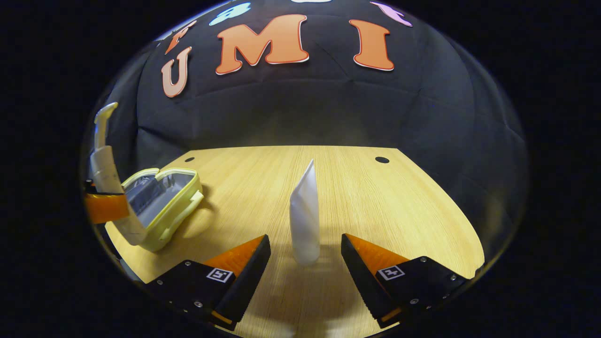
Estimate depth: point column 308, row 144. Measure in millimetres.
approx. 662 millimetres
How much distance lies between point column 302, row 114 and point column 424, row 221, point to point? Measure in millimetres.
approx. 576 millimetres
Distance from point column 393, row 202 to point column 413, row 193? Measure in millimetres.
approx. 90 millimetres
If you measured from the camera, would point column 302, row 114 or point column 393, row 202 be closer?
point column 393, row 202
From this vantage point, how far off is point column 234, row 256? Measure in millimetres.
approx. 99 millimetres
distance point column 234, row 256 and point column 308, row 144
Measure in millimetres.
approx. 612 millimetres
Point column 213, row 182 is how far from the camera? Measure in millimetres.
approx. 436 millimetres
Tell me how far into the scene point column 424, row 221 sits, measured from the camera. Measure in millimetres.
approx. 238 millimetres
